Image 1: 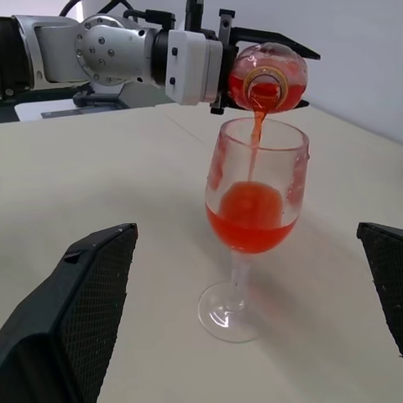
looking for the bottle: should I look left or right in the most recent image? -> right
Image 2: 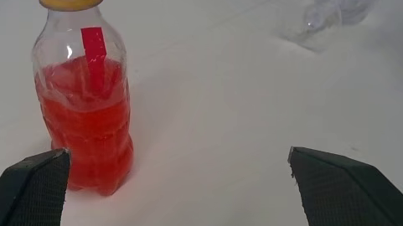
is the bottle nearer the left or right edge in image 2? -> left
